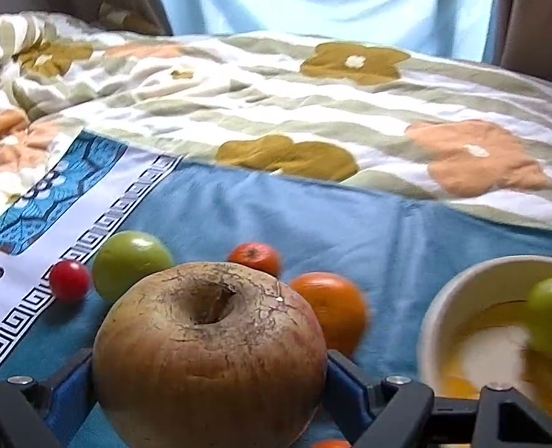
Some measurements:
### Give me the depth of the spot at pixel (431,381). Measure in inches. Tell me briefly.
The spot at pixel (431,381) sits 8.8 inches from the camera.

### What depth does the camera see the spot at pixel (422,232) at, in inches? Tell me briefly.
The z-distance from the camera to the spot at pixel (422,232) is 14.6 inches.

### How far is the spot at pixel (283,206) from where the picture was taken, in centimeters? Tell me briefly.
Measured from the camera, the spot at pixel (283,206) is 40.0 centimeters away.

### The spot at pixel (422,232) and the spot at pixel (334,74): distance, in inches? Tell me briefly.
The spot at pixel (422,232) and the spot at pixel (334,74) are 33.2 inches apart.

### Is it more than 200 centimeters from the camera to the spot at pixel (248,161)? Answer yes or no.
no

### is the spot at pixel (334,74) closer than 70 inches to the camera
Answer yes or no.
yes

